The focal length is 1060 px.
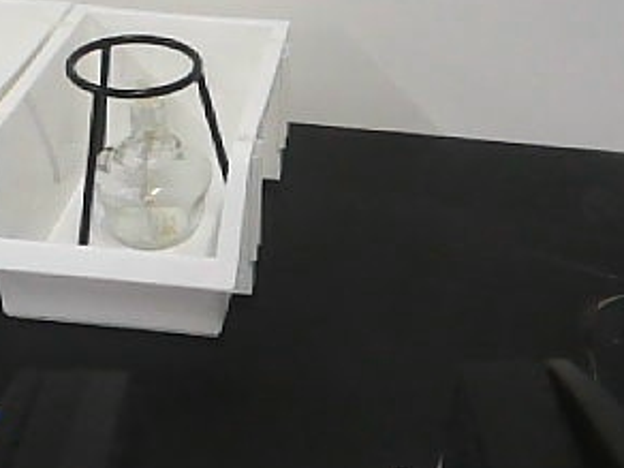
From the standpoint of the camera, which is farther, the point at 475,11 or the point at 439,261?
the point at 475,11

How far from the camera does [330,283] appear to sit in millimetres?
660

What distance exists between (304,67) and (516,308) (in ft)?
0.877

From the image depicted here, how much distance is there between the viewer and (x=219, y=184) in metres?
0.677

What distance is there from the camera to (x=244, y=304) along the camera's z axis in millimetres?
639

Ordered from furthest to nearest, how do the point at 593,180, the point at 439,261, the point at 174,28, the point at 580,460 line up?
the point at 593,180 > the point at 174,28 > the point at 439,261 > the point at 580,460

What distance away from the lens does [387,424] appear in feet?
1.846

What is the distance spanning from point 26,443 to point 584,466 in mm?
51

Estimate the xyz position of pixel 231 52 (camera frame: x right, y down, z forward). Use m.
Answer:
(-0.056, -0.126, 0.727)

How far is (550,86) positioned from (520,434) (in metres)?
0.719

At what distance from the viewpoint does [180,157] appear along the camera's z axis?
657 mm

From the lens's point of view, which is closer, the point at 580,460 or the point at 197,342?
the point at 580,460

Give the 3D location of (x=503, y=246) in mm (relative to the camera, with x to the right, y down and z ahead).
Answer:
(126, 8, 701)

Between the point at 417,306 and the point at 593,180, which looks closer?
the point at 417,306

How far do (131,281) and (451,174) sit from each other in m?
0.298

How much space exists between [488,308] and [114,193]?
0.771 feet

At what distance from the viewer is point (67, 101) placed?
68.6cm

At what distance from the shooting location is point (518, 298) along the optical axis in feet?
2.156

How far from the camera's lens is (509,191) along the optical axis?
75.9 cm

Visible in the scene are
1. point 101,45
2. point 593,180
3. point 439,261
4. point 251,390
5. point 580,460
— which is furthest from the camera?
point 593,180

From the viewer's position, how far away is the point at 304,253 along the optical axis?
685mm

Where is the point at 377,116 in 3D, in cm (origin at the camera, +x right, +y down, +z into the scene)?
(5.1, -9.1, 82.1)

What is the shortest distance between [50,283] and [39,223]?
0.211ft
